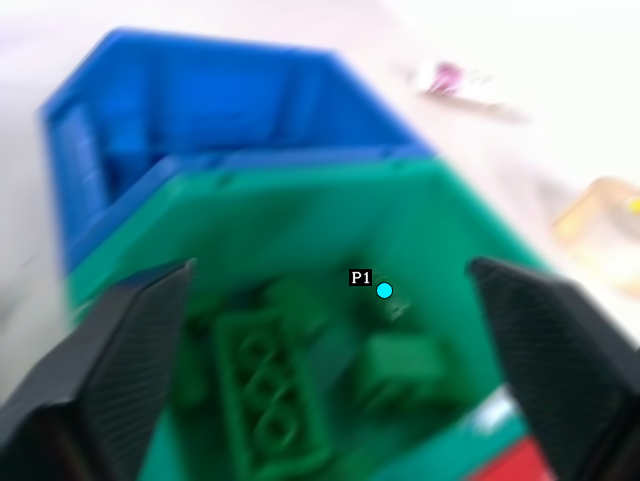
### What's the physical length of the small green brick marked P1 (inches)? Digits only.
1.2

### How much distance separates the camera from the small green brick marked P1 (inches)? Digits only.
8.9

